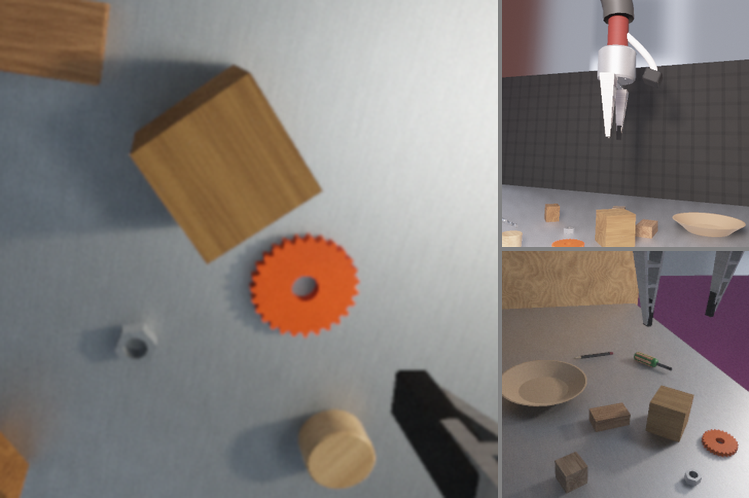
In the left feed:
For a straight-on approach to the cube at (225,164), shift the end effector 1 inch to the right and 1 inch up.
The block at (33,33) lies to the gripper's left.
Relative to where the gripper currently aims, the cylinder lies 4 inches to the right and 6 inches down.
Measured in the wrist cam image, the block at (33,33)'s vertical distance from the end effector's aim line is 3 inches up.
Relative to the jaws, the side-to-side position of the gear is 3 inches to the right.
The straight-line distance between the gripper tips and the nut is 8 inches.
